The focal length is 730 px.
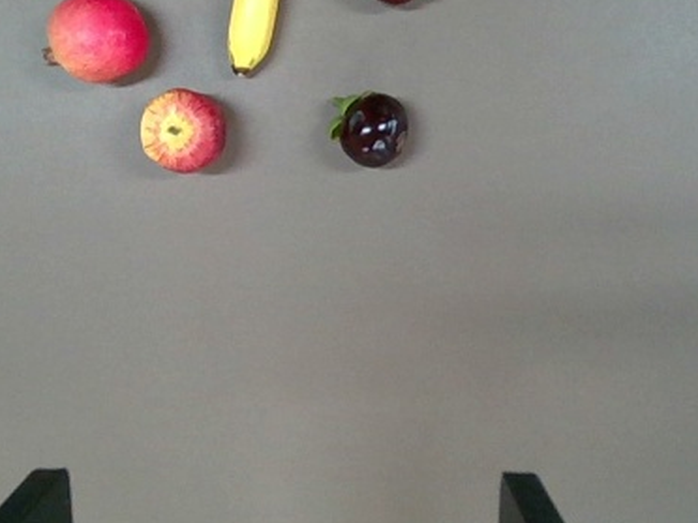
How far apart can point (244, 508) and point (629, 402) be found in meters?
0.38

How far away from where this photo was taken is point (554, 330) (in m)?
0.67

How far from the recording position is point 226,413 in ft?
2.28

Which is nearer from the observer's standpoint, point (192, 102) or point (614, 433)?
point (192, 102)

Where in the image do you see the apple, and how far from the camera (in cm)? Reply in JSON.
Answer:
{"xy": [182, 132], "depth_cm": 58.0}

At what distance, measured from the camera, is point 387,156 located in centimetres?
59.6

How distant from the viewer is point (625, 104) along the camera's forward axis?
625mm

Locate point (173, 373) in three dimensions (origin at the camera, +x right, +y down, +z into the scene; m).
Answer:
(-0.167, 0.106, 0.690)

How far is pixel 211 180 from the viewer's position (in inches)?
25.68

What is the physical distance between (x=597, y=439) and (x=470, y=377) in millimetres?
133

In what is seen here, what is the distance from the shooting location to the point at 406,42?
24.50 inches

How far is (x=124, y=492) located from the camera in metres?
0.72

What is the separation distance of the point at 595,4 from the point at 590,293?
0.822 ft

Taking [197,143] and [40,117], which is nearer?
[197,143]

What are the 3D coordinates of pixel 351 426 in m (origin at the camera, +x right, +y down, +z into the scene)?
(0.002, 0.155, 0.693)

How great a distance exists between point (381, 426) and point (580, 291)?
221 millimetres

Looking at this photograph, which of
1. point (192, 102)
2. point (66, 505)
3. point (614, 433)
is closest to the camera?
point (66, 505)

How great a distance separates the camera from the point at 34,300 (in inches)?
26.81
